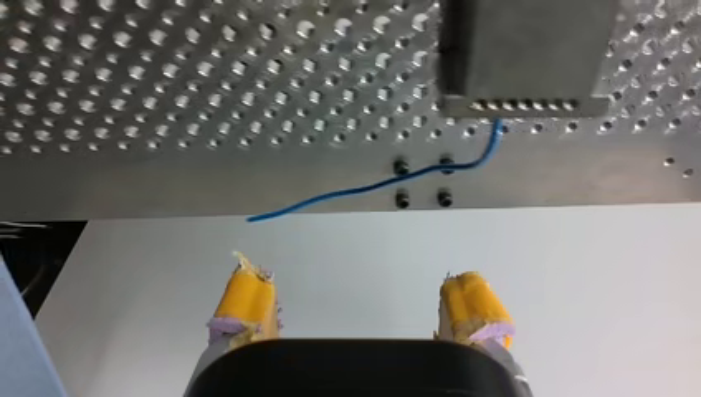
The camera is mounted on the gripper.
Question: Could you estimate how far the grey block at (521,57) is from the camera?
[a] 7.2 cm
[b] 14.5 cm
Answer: [b] 14.5 cm

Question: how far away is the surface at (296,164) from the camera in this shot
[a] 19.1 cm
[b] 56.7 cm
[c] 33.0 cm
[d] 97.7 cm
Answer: [c] 33.0 cm

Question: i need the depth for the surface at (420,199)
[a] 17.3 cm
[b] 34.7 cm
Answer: [b] 34.7 cm

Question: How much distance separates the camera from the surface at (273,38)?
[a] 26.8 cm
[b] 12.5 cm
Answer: [a] 26.8 cm

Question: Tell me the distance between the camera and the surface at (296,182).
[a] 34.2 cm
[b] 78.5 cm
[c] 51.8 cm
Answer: [a] 34.2 cm

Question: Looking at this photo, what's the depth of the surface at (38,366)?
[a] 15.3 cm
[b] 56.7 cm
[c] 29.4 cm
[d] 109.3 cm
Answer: [b] 56.7 cm

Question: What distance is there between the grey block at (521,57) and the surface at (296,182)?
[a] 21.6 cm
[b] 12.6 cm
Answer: [a] 21.6 cm

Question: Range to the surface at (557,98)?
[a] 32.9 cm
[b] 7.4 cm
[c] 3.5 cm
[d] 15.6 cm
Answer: [d] 15.6 cm

